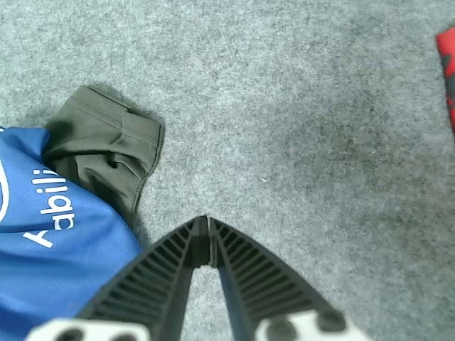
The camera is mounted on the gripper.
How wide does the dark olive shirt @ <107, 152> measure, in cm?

8.5 cm

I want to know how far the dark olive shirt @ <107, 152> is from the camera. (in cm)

22.1 cm

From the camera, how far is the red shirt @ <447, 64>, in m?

0.204 m

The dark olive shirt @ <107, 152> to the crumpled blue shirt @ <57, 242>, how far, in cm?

6.5 cm

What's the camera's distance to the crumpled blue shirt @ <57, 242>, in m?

0.201 m

